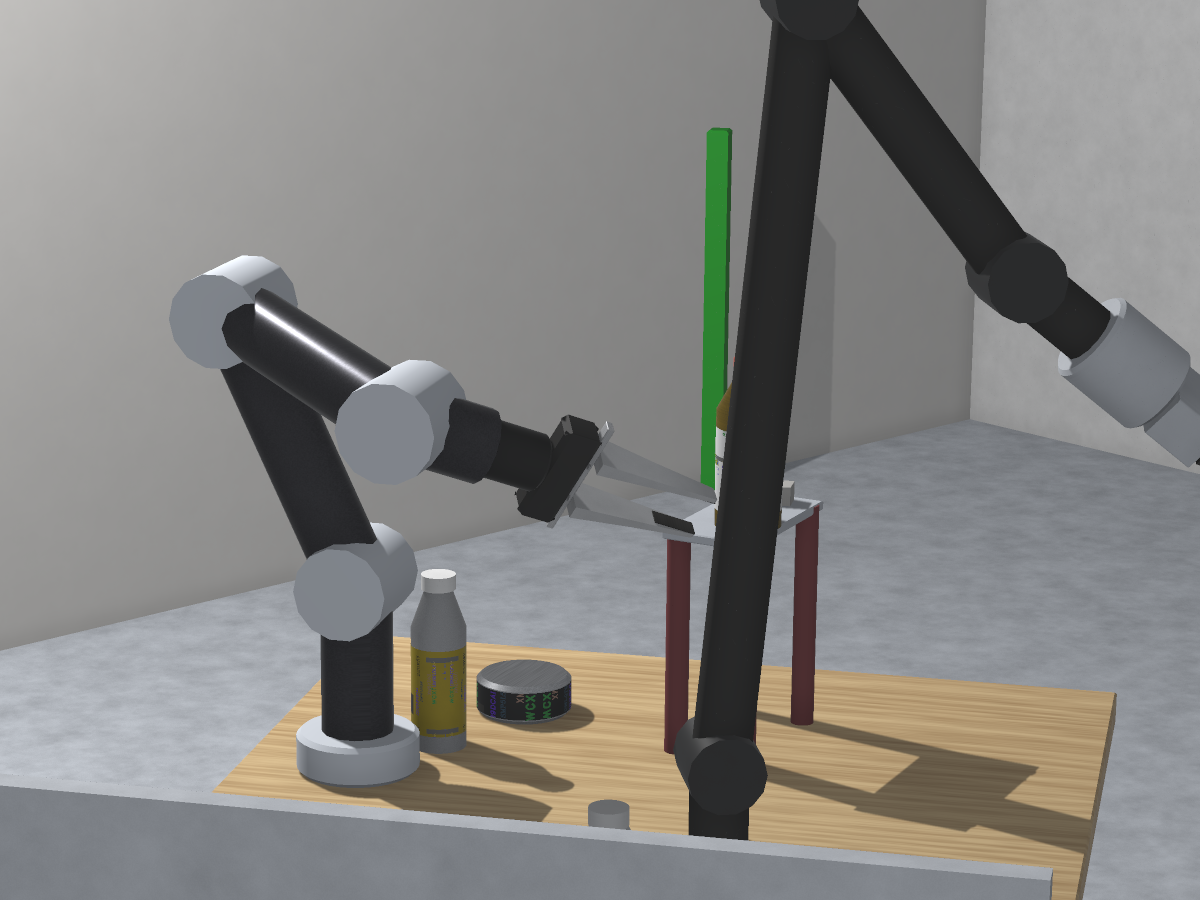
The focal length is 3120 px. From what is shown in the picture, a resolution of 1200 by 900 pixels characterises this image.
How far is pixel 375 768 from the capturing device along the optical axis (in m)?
2.595

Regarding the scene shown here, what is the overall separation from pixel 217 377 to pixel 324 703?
2.580m

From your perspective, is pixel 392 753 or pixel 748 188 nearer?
pixel 392 753

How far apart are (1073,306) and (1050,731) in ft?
2.207

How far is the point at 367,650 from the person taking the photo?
2591mm

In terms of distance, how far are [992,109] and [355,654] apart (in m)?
3.955

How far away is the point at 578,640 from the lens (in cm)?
503.2

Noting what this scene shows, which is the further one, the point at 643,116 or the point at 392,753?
the point at 643,116

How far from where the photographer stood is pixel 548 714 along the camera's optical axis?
2757mm

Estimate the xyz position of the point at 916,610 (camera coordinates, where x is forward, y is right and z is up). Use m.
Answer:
(5.205, 0.529, -0.268)

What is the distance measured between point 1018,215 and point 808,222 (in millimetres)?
4248

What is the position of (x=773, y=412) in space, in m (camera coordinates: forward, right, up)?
(2.161, 0.120, 0.026)

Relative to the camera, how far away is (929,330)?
635.8cm

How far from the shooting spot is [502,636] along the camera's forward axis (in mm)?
5049

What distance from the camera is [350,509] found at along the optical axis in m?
2.578

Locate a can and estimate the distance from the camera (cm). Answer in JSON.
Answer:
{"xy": [523, 692], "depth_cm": 274.5}

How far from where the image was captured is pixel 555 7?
5.498m
